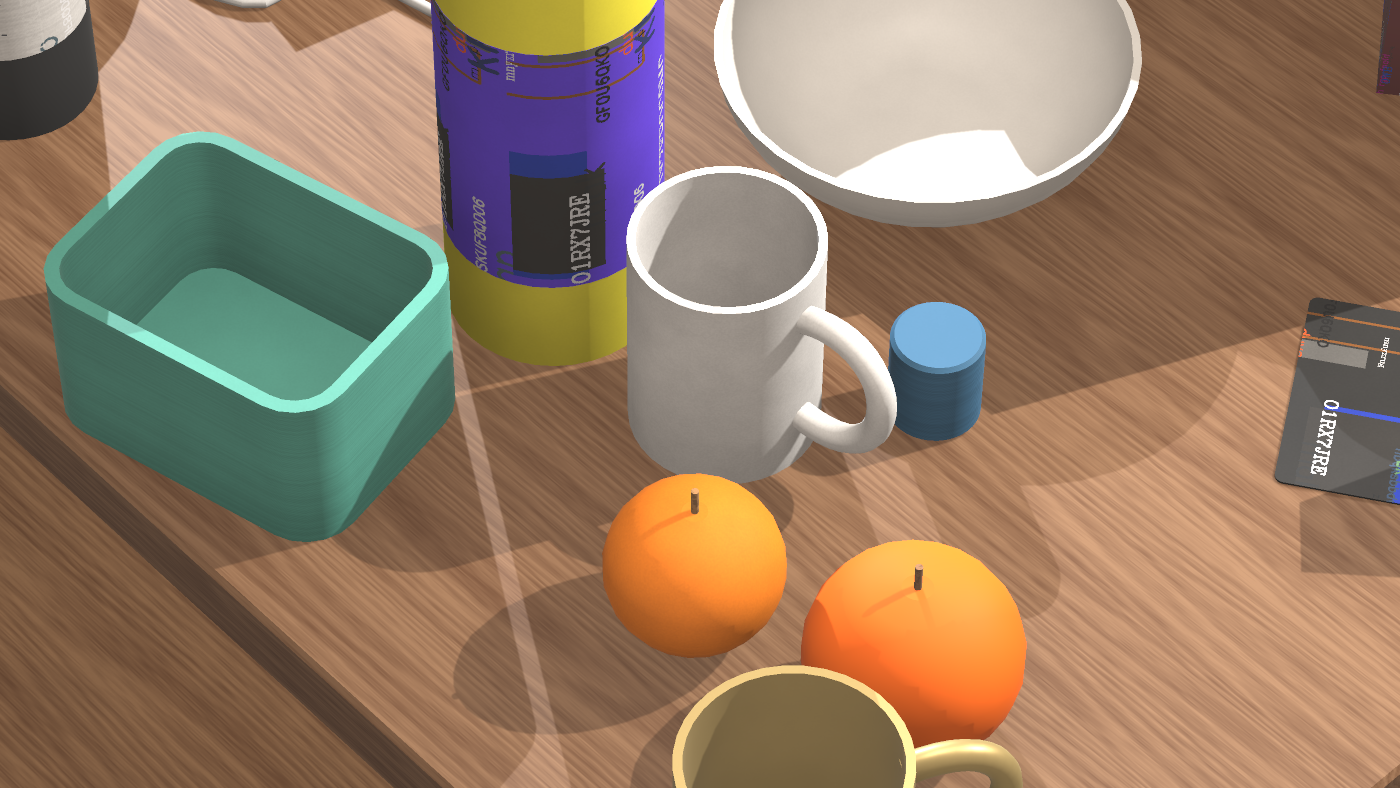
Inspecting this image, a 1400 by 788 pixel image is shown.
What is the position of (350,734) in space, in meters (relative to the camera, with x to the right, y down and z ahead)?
(-0.114, 0.111, 1.482)

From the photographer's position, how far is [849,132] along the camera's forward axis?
1.629 meters

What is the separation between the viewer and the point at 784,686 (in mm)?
1383

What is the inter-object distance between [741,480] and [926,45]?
21.5cm

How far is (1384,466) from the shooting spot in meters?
1.533

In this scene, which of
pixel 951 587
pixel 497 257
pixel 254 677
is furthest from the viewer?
pixel 254 677

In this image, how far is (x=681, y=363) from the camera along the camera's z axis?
1.486 metres

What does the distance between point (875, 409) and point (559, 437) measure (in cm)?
12.1

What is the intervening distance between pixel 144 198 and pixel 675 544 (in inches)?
9.14

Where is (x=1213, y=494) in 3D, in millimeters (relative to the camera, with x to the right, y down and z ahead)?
(172, 34, 1525)

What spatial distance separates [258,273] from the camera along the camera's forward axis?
5.171ft

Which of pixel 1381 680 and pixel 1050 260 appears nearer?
pixel 1381 680

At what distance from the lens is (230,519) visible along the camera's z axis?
1515mm

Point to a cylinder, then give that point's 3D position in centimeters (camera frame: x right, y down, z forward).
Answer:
(937, 370), at (7.9, -0.8, 151.2)

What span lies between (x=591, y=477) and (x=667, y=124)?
16.7 centimetres

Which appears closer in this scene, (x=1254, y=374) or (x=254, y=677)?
(x=1254, y=374)

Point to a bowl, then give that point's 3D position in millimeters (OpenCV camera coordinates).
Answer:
[928,98], at (82, -107, 1641)

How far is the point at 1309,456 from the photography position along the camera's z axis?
1.535 m

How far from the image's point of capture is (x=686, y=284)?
60.63 inches
